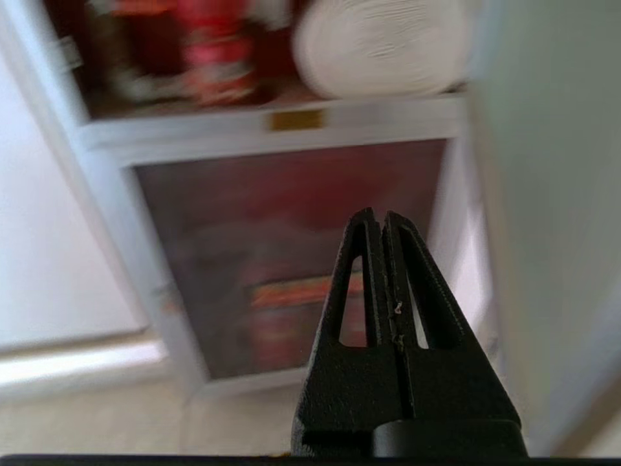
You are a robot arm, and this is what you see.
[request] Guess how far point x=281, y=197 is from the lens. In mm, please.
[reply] 777 mm
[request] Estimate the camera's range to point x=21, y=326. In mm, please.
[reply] 1222 mm
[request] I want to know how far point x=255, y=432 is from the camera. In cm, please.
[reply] 123.1 cm
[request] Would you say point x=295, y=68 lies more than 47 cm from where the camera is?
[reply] Yep
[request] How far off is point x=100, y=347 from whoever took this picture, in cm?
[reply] 128.1 cm
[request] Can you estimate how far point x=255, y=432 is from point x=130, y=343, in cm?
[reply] 45.0 cm
